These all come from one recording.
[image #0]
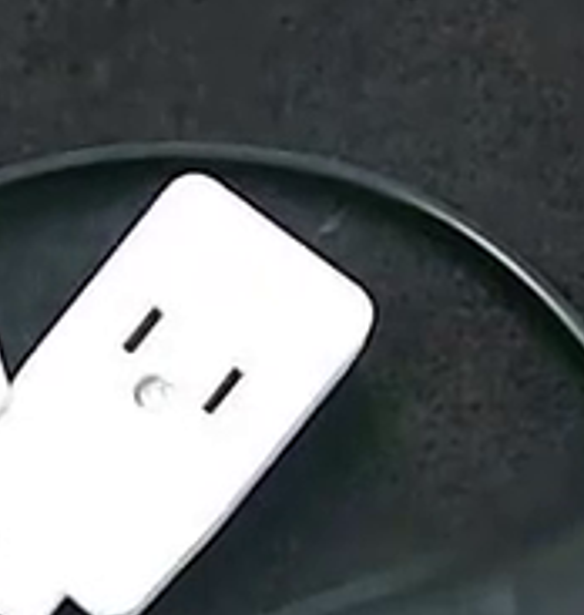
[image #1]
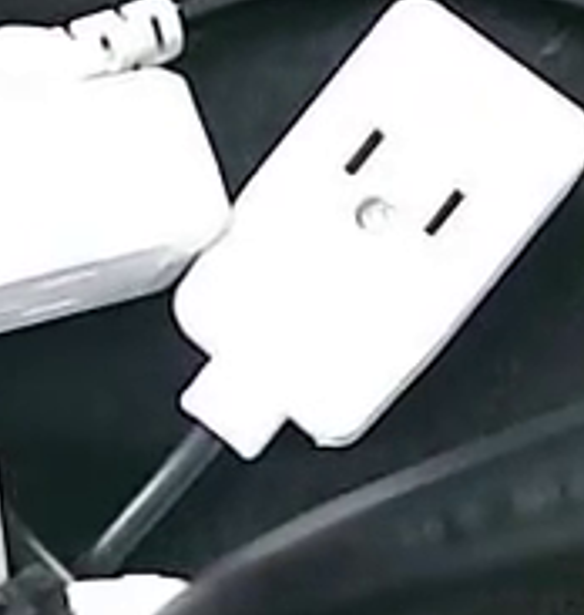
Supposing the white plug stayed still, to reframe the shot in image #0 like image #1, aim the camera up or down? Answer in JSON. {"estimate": "down"}
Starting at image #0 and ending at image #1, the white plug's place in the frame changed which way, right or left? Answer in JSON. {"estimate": "right"}
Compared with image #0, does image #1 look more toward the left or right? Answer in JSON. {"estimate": "left"}
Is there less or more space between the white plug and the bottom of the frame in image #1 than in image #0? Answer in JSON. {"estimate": "more"}
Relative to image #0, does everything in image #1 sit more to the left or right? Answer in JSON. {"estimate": "right"}
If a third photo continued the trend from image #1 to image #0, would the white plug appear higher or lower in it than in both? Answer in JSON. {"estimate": "lower"}
